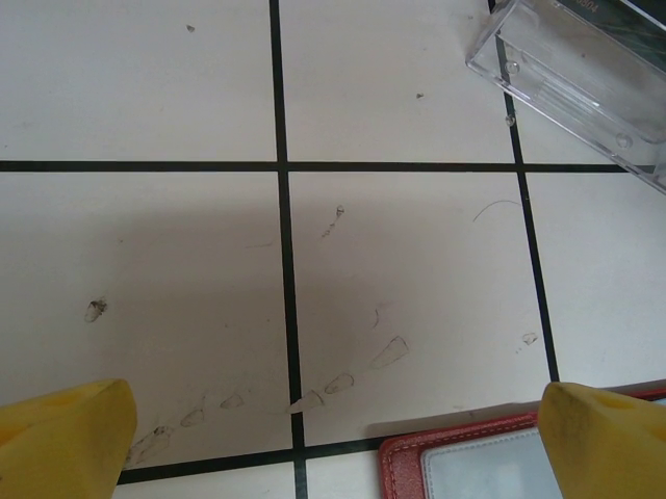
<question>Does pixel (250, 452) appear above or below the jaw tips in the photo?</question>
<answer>Below.</answer>
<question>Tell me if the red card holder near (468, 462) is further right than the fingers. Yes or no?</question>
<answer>Yes.</answer>
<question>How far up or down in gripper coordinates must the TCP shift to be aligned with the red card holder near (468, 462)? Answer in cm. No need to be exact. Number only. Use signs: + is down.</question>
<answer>6</answer>
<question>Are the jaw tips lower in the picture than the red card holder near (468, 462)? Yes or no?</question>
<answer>No.</answer>
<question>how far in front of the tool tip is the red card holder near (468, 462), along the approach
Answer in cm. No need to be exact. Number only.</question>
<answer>3</answer>
